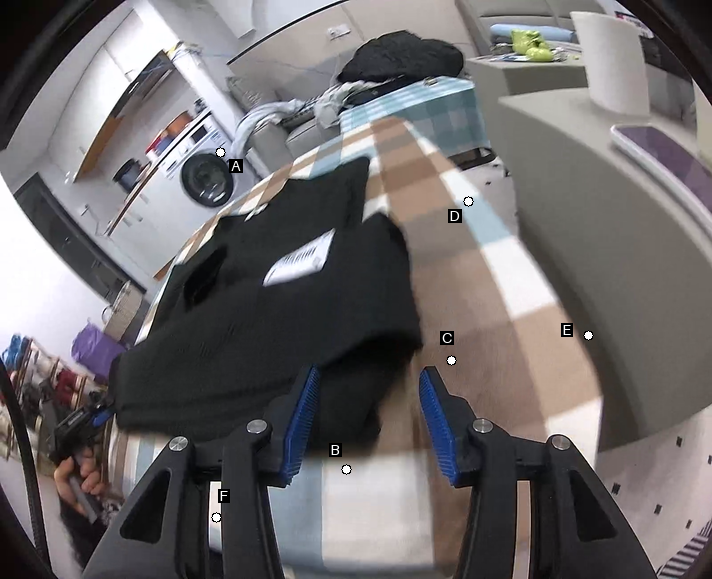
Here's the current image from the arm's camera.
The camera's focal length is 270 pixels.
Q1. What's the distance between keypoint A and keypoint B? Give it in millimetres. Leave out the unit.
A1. 2256

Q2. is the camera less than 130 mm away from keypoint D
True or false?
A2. False

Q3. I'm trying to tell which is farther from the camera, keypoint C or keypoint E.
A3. keypoint E

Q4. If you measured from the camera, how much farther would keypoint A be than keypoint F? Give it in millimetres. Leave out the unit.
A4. 1490

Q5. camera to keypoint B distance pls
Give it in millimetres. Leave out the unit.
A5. 139

